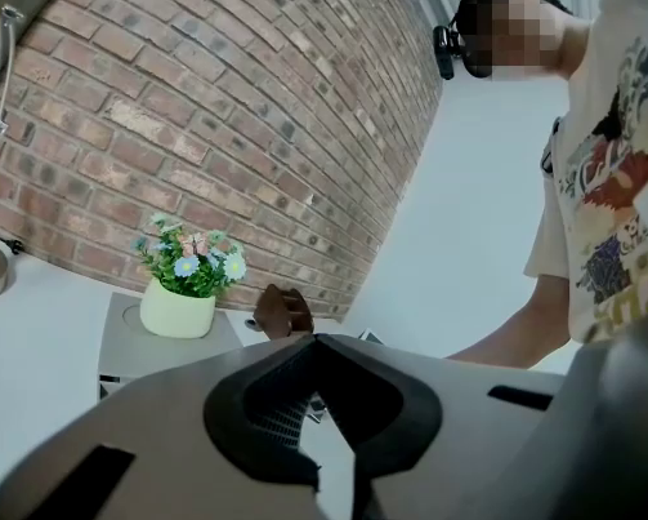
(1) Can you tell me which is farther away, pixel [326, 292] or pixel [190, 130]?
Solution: pixel [326, 292]
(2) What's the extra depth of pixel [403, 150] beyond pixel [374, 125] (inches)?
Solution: around 7.2 inches
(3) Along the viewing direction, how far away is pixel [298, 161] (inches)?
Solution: around 19.6 inches
